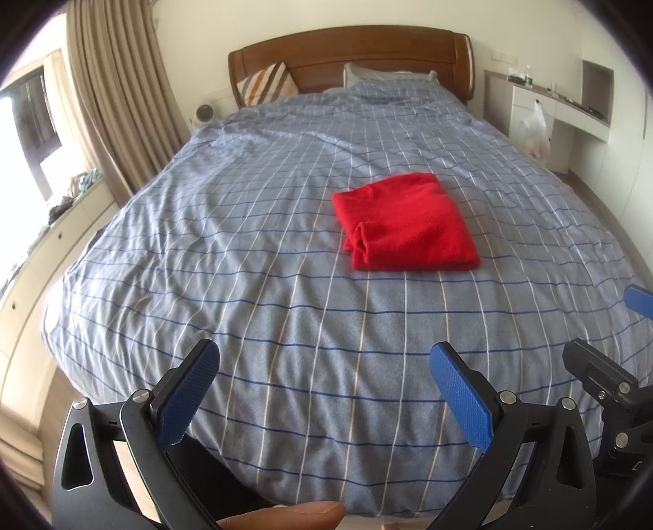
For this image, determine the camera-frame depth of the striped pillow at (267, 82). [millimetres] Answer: 1381 mm.
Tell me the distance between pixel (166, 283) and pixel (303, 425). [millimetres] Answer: 327 mm.
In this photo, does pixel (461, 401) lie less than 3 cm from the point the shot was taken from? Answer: No.
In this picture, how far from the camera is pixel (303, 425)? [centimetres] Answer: 23.3 cm.
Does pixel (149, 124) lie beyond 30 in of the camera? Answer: Yes.
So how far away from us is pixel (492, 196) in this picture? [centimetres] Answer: 42.4 cm.
